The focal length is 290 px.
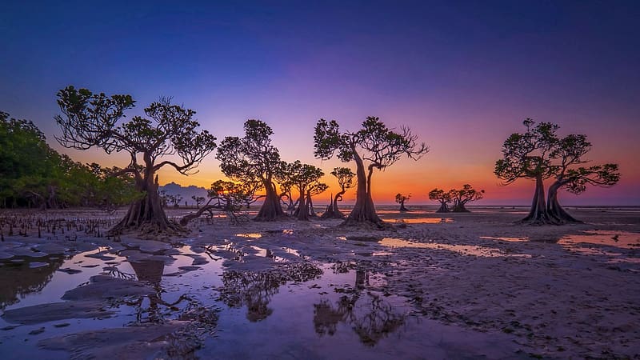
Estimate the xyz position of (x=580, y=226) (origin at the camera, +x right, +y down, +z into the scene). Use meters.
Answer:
(26.34, 4.65, 29.05)

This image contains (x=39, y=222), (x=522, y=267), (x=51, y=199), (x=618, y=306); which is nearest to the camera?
(x=618, y=306)

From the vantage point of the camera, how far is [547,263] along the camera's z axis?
10812mm

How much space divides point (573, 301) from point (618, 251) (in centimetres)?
1087

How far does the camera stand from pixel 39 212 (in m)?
41.9

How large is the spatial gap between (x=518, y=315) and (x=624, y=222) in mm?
42045

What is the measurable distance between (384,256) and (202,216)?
44.2m

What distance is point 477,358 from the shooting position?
4.10 meters

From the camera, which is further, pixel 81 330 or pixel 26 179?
pixel 26 179

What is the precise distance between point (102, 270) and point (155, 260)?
2.01m

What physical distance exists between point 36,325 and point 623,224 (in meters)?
46.1

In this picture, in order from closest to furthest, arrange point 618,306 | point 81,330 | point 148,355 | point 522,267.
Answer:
point 148,355 → point 81,330 → point 618,306 → point 522,267

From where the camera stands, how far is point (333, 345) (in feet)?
14.8

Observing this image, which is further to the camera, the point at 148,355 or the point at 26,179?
the point at 26,179

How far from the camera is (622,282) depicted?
7.96 metres

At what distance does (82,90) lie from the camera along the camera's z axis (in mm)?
17578

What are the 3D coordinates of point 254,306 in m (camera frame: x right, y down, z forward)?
(-1.46, 2.78, 6.34)

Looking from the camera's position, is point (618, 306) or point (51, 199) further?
point (51, 199)

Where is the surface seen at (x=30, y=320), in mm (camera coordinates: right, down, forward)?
(-5330, 2588, 5293)

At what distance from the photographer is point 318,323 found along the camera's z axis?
541cm

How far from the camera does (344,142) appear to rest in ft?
101

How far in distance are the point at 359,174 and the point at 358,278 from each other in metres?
21.9

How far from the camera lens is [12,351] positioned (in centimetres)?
411
